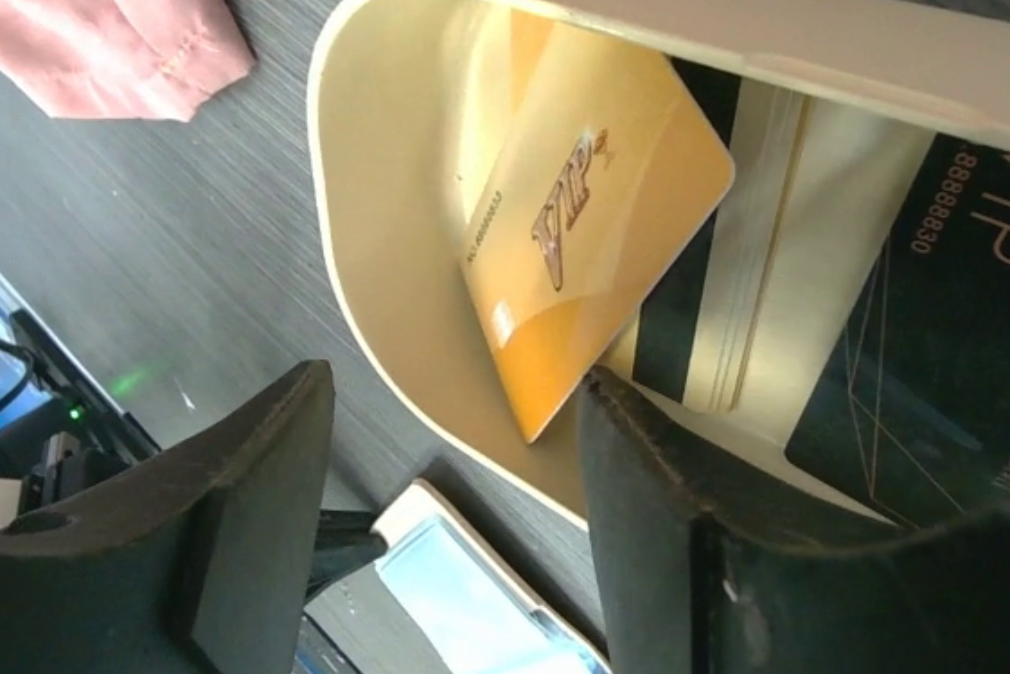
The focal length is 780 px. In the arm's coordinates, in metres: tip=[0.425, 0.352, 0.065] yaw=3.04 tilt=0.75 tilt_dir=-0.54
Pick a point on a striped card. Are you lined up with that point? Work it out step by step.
Striped card: at (694, 326)
Going straight down, the gripper lands at: (506, 331)
Gap right in the image ≈ 0.030 m
Gap up in the image ≈ 0.002 m
Image right, in the arm's axes = (cos(yaw), sin(yaw)) = (cos(3.04), sin(3.04)) = (-0.995, 0.101)
Image up, in the arm's axes = (-sin(yaw), cos(yaw)) = (-0.101, -0.995)
Move = gap right × image right + gap up × image up = 0.030 × (-0.995, 0.101) + 0.002 × (-0.101, -0.995) = (-0.030, 0.001) m
Goal = tip + move = (0.425, 0.352) + (-0.030, 0.001) = (0.395, 0.353) m
Length of the move = √((-0.030)² + 0.001²) = 0.030 m
Lined up (within 0.02 m)? 0.030 ≥ 0.02, so no
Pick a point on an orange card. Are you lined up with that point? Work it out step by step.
Orange card: at (592, 236)
Going straight down, the gripper lands at: (506, 331)
Gap right in the image ≈ 0.014 m
Gap up in the image ≈ 0.025 m
Image right, in the arm's axes = (cos(yaw), sin(yaw)) = (cos(3.04), sin(3.04)) = (-0.995, 0.101)
Image up, in the arm's axes = (-sin(yaw), cos(yaw)) = (-0.101, -0.995)
Move = gap right × image right + gap up × image up = 0.014 × (-0.995, 0.101) + 0.025 × (-0.101, -0.995) = (-0.016, -0.023) m
Goal = tip + move = (0.425, 0.352) + (-0.016, -0.023) = (0.409, 0.329) m
Length of the move = √((-0.016)² + (-0.023)²) = 0.028 m
Lined up (within 0.02 m)? 0.028 ≥ 0.02, so no
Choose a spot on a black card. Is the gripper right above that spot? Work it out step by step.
Black card: at (1009, 326)
Going straight down, the gripper lands at: (506, 331)
Gap right in the image ≈ 0.079 m
Gap up in the image ≈ 0.025 m
Image right, in the arm's axes = (cos(yaw), sin(yaw)) = (cos(3.04), sin(3.04)) = (-0.995, 0.101)
Image up, in the arm's axes = (-sin(yaw), cos(yaw)) = (-0.101, -0.995)
Move = gap right × image right + gap up × image up = 0.079 × (-0.995, 0.101) + 0.025 × (-0.101, -0.995) = (-0.081, -0.017) m
Goal = tip + move = (0.425, 0.352) + (-0.081, -0.017) = (0.344, 0.335) m
Length of the move = √((-0.081)² + (-0.017)²) = 0.083 m
Lined up (within 0.02 m)? 0.083 ≥ 0.02, so no
